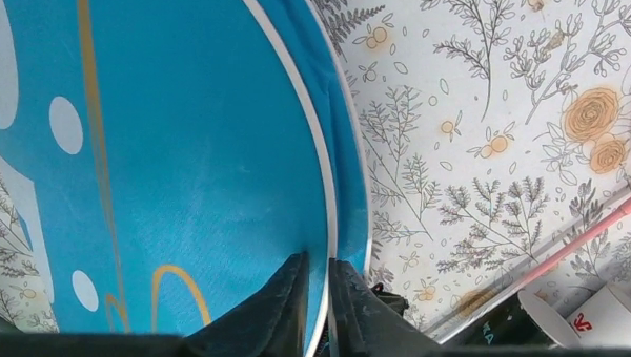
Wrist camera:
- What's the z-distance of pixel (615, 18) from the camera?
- 28.1 centimetres from the camera.
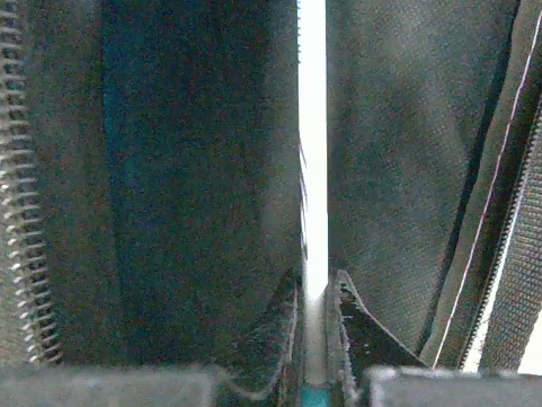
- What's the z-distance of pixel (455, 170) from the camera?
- 19.4 centimetres from the camera.
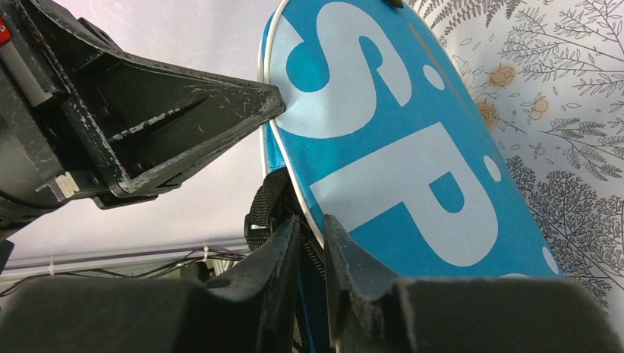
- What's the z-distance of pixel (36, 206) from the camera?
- 16.3 centimetres from the camera.
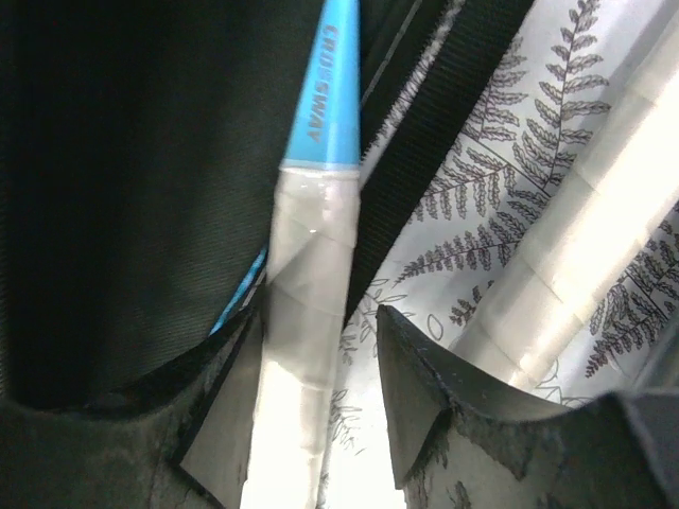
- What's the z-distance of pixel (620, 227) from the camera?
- 11.7 centimetres from the camera.
